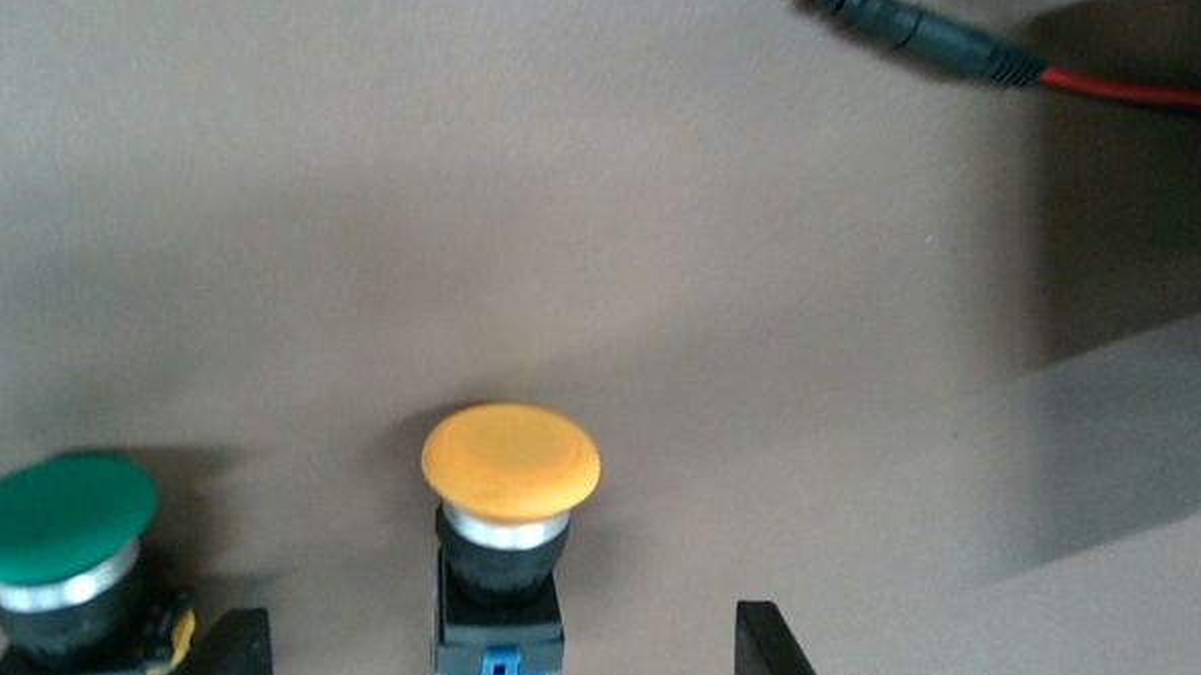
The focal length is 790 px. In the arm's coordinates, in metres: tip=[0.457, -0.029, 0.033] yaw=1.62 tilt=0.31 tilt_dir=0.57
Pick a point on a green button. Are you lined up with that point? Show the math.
Green button: at (51, 564)
Where the gripper would land: (503, 587)
Offset right in the image ≈ -0.090 m
Offset up in the image ≈ 0.017 m
Image right, in the arm's axes = (cos(yaw), sin(yaw)) = (cos(1.62), sin(1.62)) = (-0.049, 0.999)
Image up, in the arm's axes = (-sin(yaw), cos(yaw)) = (-0.999, -0.049)
Move = offset right · image right + offset up · image up = -0.090 · (-0.049, 0.999) + 0.017 · (-0.999, -0.049) = (-0.013, -0.091) m
New position = tip + move = (0.457, -0.029) + (-0.013, -0.091) = (0.444, -0.120) m
Distance to move = √((-0.013)² + (-0.091)²) = 0.092 m
Lined up (within 0.02 m)? 0.092 ≥ 0.02, so no
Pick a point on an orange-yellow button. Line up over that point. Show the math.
Orange-yellow button: at (508, 530)
Where the gripper would land: (503, 587)
Offset right in the image ≈ 0.002 m
Offset up in the image ≈ 0.018 m
Image right, in the arm's axes = (cos(yaw), sin(yaw)) = (cos(1.62), sin(1.62)) = (-0.049, 0.999)
Image up, in the arm's axes = (-sin(yaw), cos(yaw)) = (-0.999, -0.049)
Move = offset right · image right + offset up · image up = 0.002 · (-0.049, 0.999) + 0.018 · (-0.999, -0.049) = (-0.018, 0.001) m
New position = tip + move = (0.457, -0.029) + (-0.018, 0.001) = (0.439, -0.028) m
Distance to move = √((-0.018)² + 0.001²) = 0.018 m
Lined up to begin with (within 0.02 m)? 0.018 < 0.02, so yes
